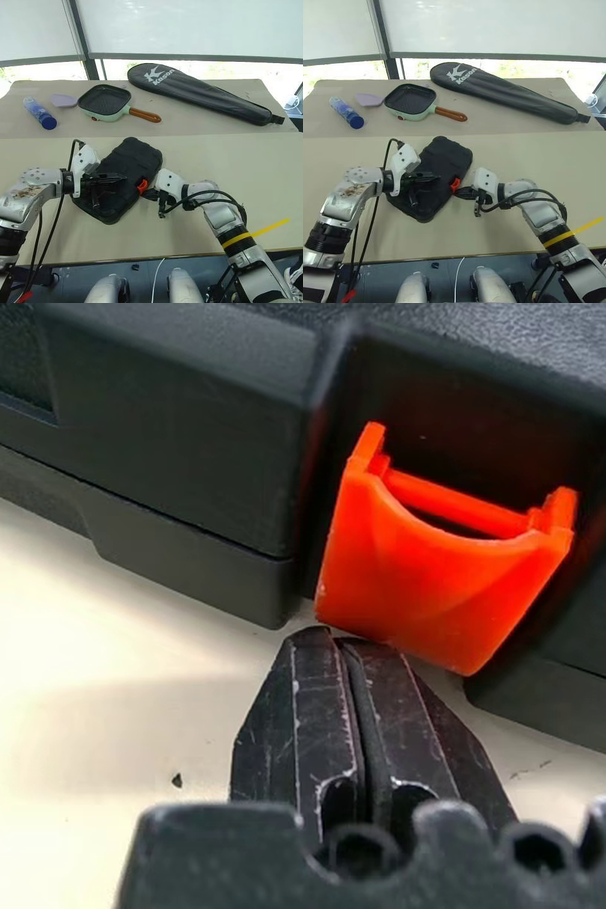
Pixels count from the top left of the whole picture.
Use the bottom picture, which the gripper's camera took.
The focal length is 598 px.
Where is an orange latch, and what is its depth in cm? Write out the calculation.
Location: (444, 583)
Endpoints: (331, 519), (539, 590)
Size in pixels = √((539 − 331)² + (590 − 519)²) = 220 px
Actual size ≈ 2.5 cm
Distance = focal length × actual size ÷ size in pixels = 598 × 2.5 ÷ 220 = 6.8 cm
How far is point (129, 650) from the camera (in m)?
0.107
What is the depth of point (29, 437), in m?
0.086
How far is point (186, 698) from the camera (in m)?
0.103
